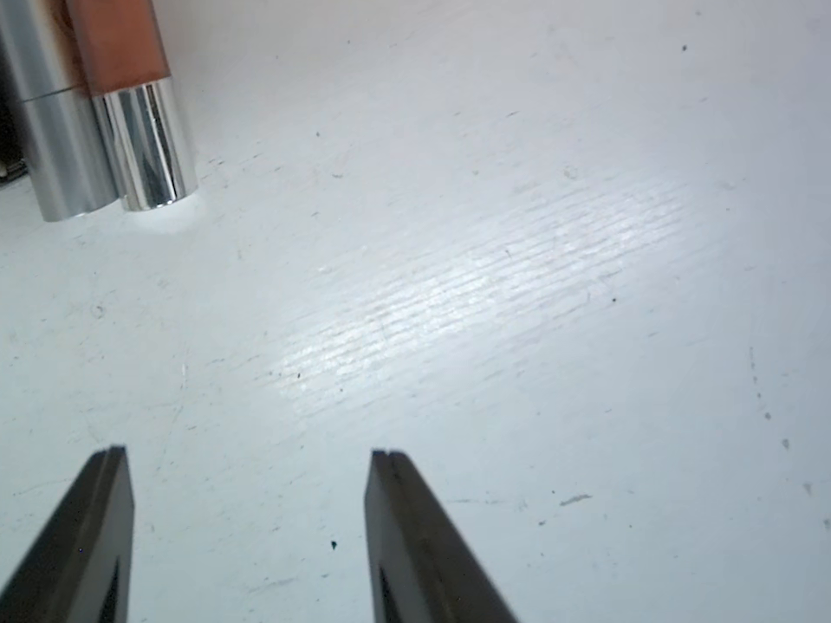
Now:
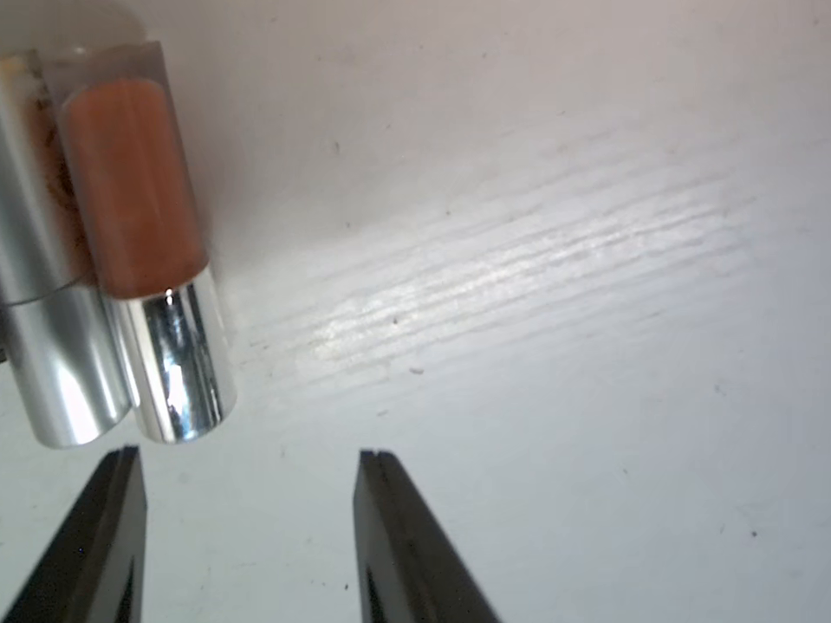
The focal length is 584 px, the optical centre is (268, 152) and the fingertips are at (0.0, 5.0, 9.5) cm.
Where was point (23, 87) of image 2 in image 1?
out of view
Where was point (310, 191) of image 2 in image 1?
[245, 31]
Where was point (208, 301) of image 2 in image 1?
[169, 105]
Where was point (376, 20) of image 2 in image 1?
out of view
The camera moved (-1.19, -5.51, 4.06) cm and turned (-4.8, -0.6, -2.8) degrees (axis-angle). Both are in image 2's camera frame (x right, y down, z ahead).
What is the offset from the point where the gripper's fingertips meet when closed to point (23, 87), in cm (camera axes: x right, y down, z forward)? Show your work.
In image 1: out of view, so can't triangulate
Depth by eye ≈ 10.7 cm
Right of the camera = (x − centre x) × depth / focal length = (23 − 268) × 10.7 / 584 = -4.5 cm
Down from the camera = (y − centre y) × depth / focal length = (87 − 152) × 10.7 / 584 = -1.2 cm
Offset = (right, down, depth) − fingertips = (-4.5, -1.2, 10.7) − (0.0, 5.0, 9.5) = (-4.5, -6.2, 1.2) cm
Between the fingers? no
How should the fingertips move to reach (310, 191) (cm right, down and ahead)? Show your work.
In image 1: (245, 31)
Lens distortion: small
With the camera's turn undone = (245, 31) rotated by (4.8, 0.6, 2.8) degrees = (258, -22)
Disparity in y = -22 − 191 = -213 px
Pixels from centre = -22 − 152 = -174 px
Depth = (focal length × move down − pixels from centre × move ahead) / disparity = (584 × (-5.51) − (-174) × 4.06) / (-213) = (-3217.84 − (-706.44)) / (-213) = -2511.4 / (-213) = 11.8 cm
Right of the camera = (x − centre x) × depth / focal length = (310 − 268) × 11.8 / 584 = 0.8 cm
Down from the camera = (y − centre y) × depth / focal length = (191 − 152) × 11.8 / 584 = 0.8 cm
Offset = (right, down, depth) − fingertips = (0.8, 0.8, 11.8) − (0.0, 5.0, 9.5) = (0.8, -4.2, 2.3) cm
Between the fingers? no
